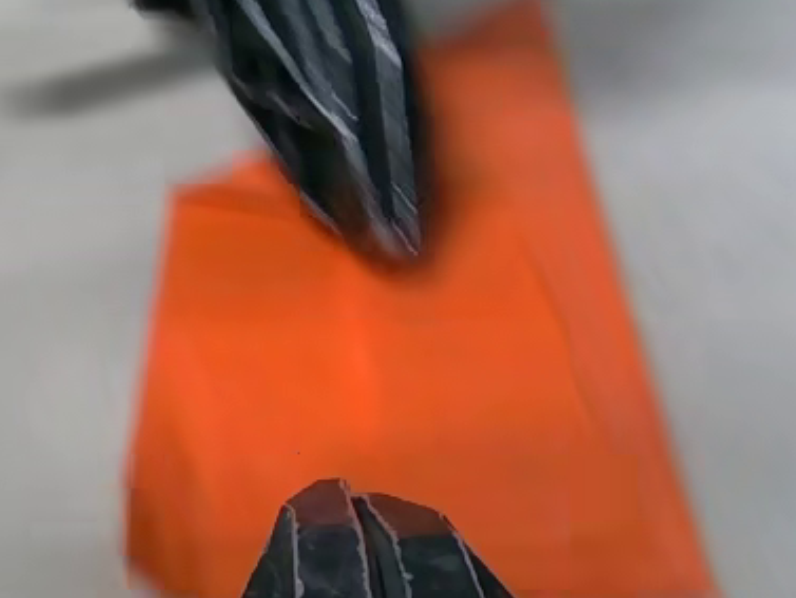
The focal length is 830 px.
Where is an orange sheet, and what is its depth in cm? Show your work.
Location: (471, 387)
Opposite edges: (132, 450), (624, 305)
Apparent size = sqrt((624 - 132)**2 + (450 - 305)**2) = 513 px
True size ~ 7.0 cm
Distance from the camera = focal length * true size / apparent size = 830 * 7.0 / 513 = 11.3 cm
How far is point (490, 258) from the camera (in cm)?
12.3
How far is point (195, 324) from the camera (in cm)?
11.7
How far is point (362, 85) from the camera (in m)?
0.122
